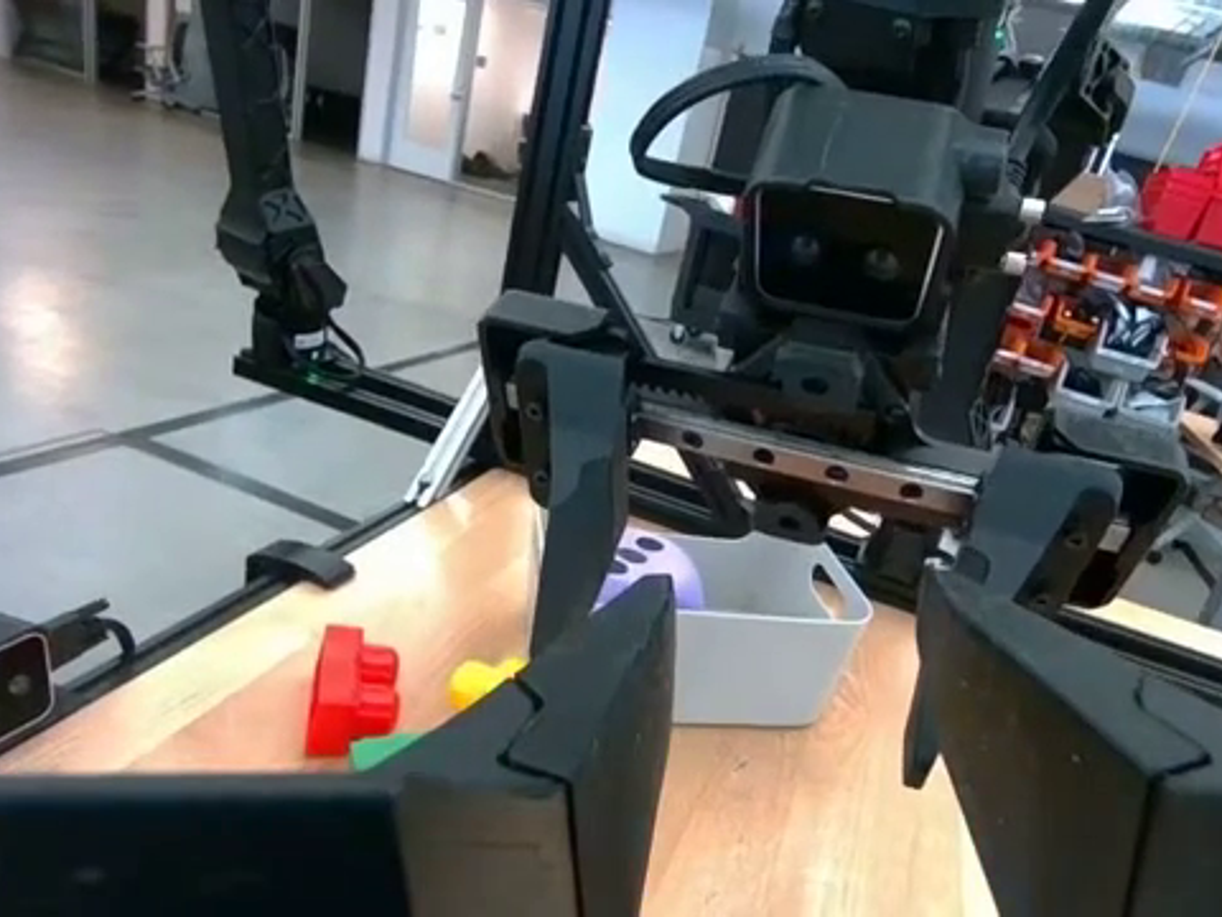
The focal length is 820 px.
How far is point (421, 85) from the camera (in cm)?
525.7
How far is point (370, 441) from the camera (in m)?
2.61
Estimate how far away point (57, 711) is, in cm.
36.6
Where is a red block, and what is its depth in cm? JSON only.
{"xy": [357, 666], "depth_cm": 40.8}
